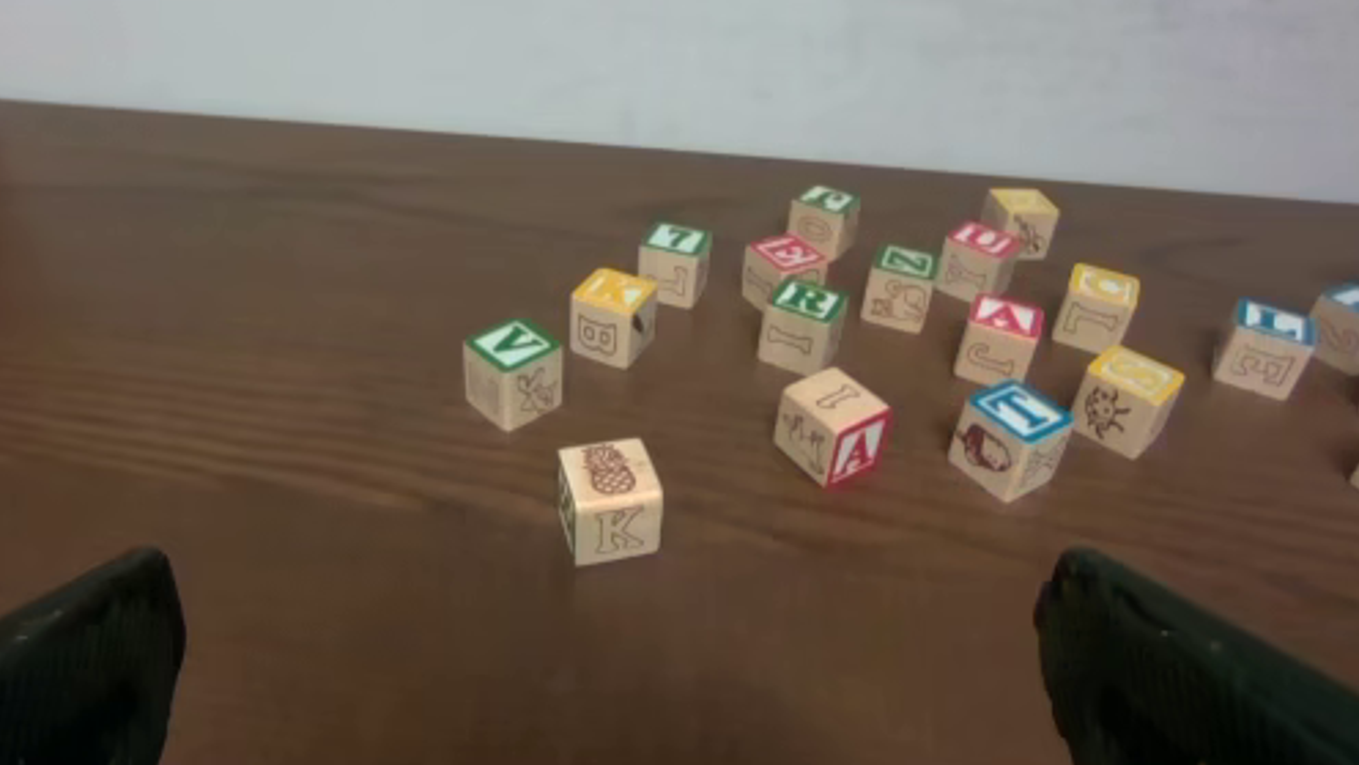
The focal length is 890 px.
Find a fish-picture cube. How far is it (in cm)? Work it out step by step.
Position in the image: (612, 327)
Endpoints: (613, 272), (613, 366)
Apparent span = 366 - 272 = 94 px
True span ~ 4.2 cm
Distance = focal length * true span / apparent span = 890 * 4.2 / 94 = 39.8 cm
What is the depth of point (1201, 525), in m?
0.332
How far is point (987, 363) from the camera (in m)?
0.394
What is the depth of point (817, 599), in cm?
29.7
